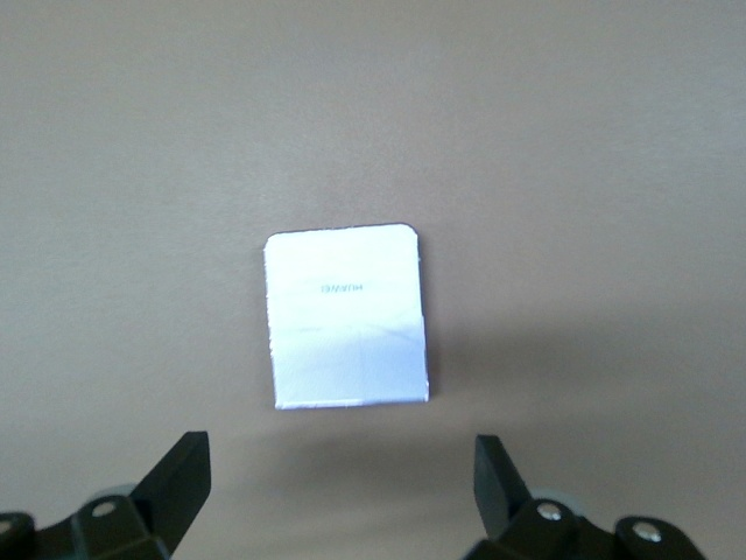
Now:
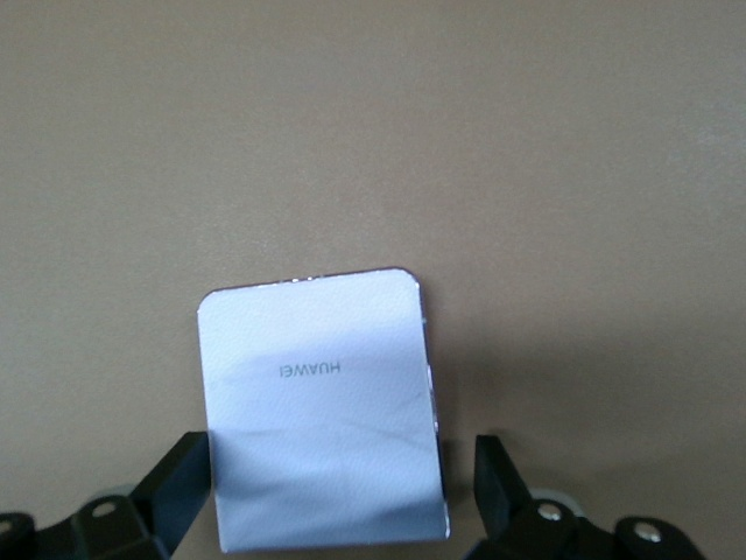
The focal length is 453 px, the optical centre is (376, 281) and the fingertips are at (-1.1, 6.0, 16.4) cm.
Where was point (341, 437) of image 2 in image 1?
[361, 334]
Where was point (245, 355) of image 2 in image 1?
[298, 277]
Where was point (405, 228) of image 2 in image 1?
[408, 196]
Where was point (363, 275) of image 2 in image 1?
[379, 227]
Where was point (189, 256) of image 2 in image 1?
[253, 209]
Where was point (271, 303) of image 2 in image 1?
[316, 243]
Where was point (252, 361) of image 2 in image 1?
[303, 281]
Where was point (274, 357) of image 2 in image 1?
[318, 279]
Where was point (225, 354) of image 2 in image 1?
[284, 276]
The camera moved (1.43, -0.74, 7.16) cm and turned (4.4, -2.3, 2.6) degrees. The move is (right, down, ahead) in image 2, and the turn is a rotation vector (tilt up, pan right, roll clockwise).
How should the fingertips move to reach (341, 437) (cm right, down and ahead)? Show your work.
Same point in image 1: (361, 334)
Lens distortion: small
Without the rotation = (361, 334) rotated by (-4.4, 2.3, -2.6) degrees = (382, 370)
Parallax in y = 370 - 437 = -67 px
Pixels from centre = 370 - 281 = 89 px
Depth = (focal length * move down - pixels from centre * move ahead) / parallax = (453 * (-0.74) - 89 * 7.16) / (-67) = (-335.22 - 637.24) / (-67) = -972.46 / (-67) = 14.5 cm
Right of the camera = (x - centre x) * depth / focal length = (341 - 376) * 14.5 / 453 = -1.1 cm
Down from the camera = (y - centre y) * depth / focal length = (437 - 281) * 14.5 / 453 = 5.0 cm
From the fingertips = (right, down, depth) - fingertips = (-1.1, 5.0, 14.5) - (-1.1, 6.0, 16.4) = (0.0, -1.0, -1.9) cm
Would closing now pinch that exact spot? maybe
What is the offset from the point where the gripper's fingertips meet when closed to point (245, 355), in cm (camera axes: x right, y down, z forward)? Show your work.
Same point in image 1: (298, 277)
Lens distortion: small
Without the rotation = (298, 277) rotated by (-4.4, 2.3, -2.6) degrees = (317, 315)
Parallax in x = 317 - 245 = 72 px
Pixels from centre = 317 - 376 = -59 px
Depth = (focal length * move right - pixels from centre * move ahead) / parallax = (453 * 1.43 - (-59) * 7.16) / 72 = (647.79 - (-422.44)) / 72 = 1070.23 / 72 = 14.9 cm
Right of the camera = (x - centre x) * depth / focal length = (245 - 376) * 14.9 / 453 = -4.3 cm
Down from the camera = (y - centre y) * depth / focal length = (355 - 281) * 14.9 / 453 = 2.4 cm
From the fingertips = (right, down, depth) - fingertips = (-4.3, 2.4, 14.9) - (-1.1, 6.0, 16.4) = (-3.2, -3.6, -1.5) cm
Would closing now pinch that exact spot? no
